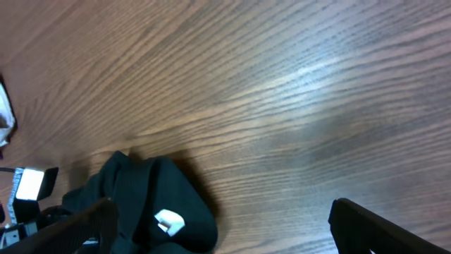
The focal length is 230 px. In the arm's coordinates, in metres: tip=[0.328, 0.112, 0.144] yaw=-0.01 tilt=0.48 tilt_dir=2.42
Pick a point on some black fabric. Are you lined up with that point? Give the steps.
Black fabric: pixel (148, 187)
Spot straight below the gripper: (278, 142)
Gap right in the picture ≈ -0.147 m
Gap up in the picture ≈ -0.060 m
Picture right, in the arm's axes = (cos(yaw), sin(yaw)) = (cos(-0.01), sin(-0.01)) = (1.000, -0.010)
Picture up, in the arm's axes = (-sin(yaw), cos(yaw)) = (0.010, 1.000)
Move = gap right × picture right + gap up × picture up = -0.147 × (1.000, -0.010) + (-0.060) × (0.010, 1.000) = (-0.148, -0.059) m
New position = tip + move = (0.328, 0.112) + (-0.148, -0.059) = (0.180, 0.053) m
Length of the move = √((-0.148)² + (-0.059)²) = 0.159 m
Lined up (within 0.02 m)? 0.159 ≥ 0.02, so no
